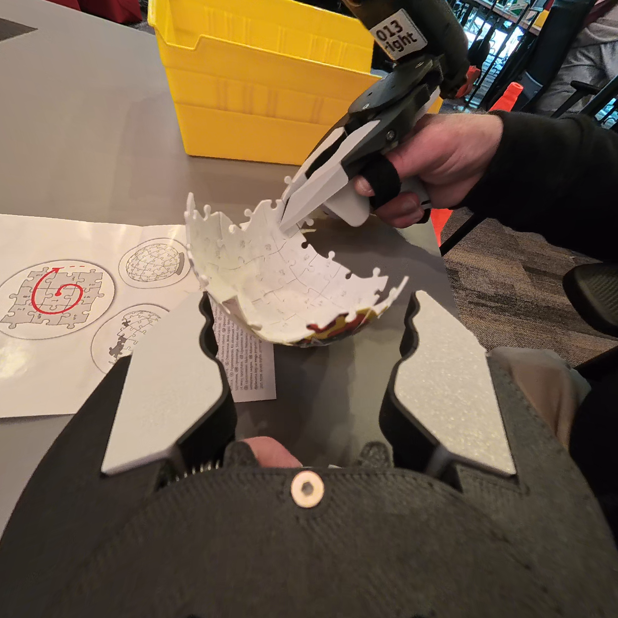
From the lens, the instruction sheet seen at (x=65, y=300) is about 17.2 centimetres away.
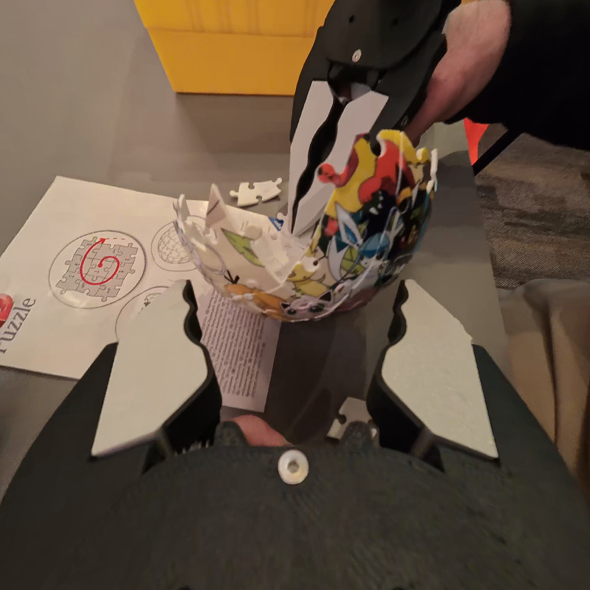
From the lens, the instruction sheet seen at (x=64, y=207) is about 19.9 centimetres away.
